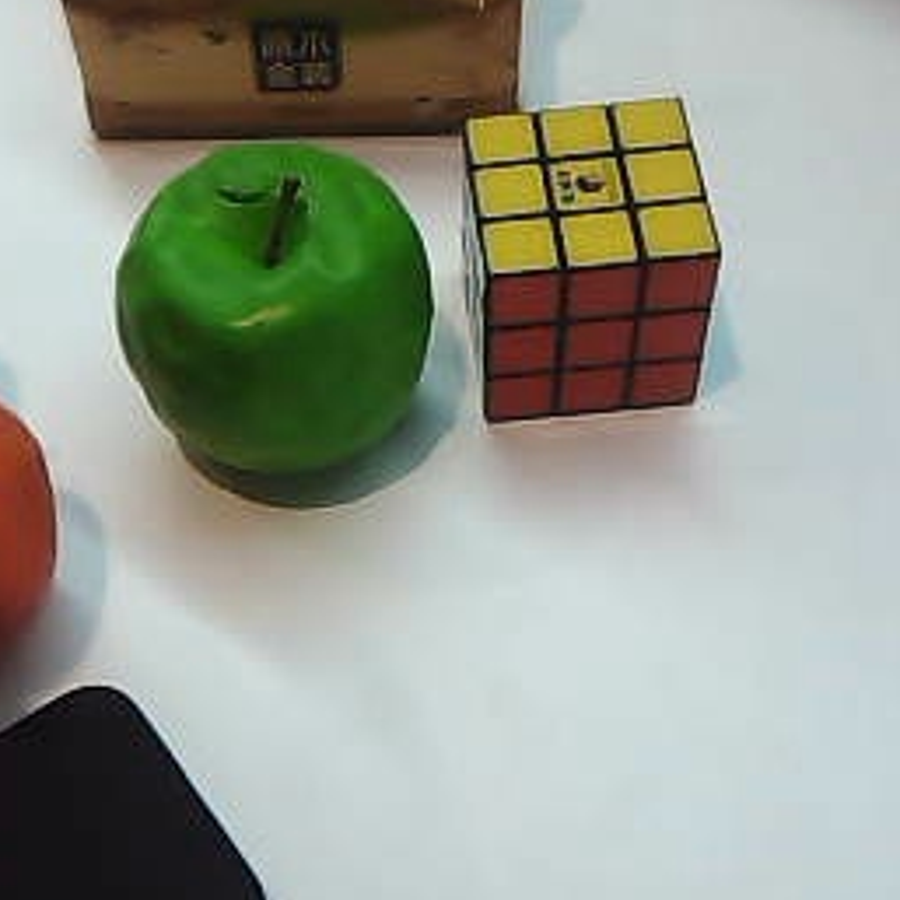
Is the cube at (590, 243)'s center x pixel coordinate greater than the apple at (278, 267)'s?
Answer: yes
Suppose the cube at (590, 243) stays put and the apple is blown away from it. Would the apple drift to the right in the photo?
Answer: no
